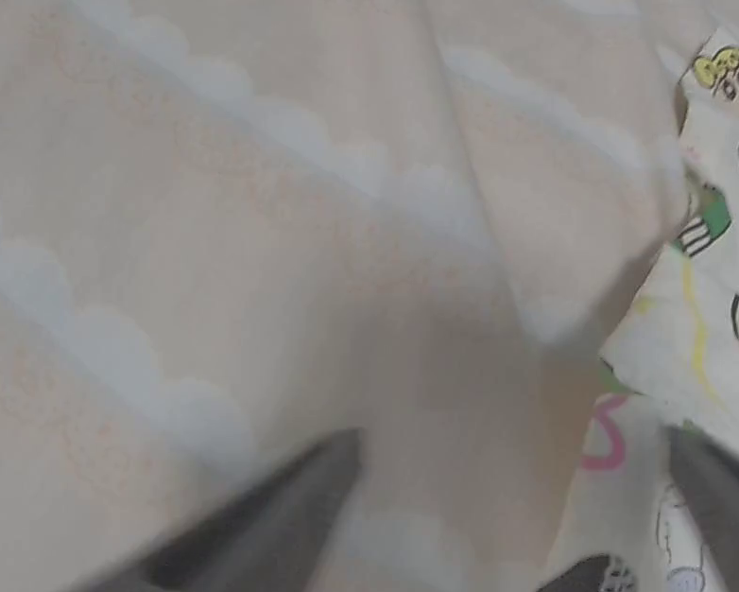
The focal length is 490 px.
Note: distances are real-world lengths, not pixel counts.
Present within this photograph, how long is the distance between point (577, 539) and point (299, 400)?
0.231ft

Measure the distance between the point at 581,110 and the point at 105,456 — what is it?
0.588ft

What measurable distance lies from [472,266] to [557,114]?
76 millimetres

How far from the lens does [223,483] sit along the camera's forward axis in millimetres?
113

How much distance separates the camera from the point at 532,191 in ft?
0.48

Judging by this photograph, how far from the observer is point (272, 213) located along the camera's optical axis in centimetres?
13.4

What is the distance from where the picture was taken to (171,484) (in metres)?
0.11

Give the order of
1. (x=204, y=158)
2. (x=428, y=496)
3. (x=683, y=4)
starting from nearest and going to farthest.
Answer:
1. (x=428, y=496)
2. (x=204, y=158)
3. (x=683, y=4)

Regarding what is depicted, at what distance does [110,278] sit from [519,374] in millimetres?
105

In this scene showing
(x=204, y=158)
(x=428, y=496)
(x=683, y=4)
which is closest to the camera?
(x=428, y=496)

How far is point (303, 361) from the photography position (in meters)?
0.12

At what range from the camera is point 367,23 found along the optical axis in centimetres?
14.9

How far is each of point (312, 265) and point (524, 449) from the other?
7.0 cm

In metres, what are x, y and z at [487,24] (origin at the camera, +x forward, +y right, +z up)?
(0.169, 0.042, 0.106)

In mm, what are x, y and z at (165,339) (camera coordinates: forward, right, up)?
(121, -49, -11)

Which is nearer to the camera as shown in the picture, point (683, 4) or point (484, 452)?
point (484, 452)

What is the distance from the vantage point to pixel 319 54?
15.0 centimetres

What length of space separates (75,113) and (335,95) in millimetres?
80

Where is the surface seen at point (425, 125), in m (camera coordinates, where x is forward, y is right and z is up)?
(0.135, 0.015, 0.048)

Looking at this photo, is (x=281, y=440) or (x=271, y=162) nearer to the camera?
(x=281, y=440)

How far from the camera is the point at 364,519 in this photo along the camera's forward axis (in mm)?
113

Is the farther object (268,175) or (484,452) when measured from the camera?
(268,175)

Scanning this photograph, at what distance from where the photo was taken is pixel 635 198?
14.9 centimetres
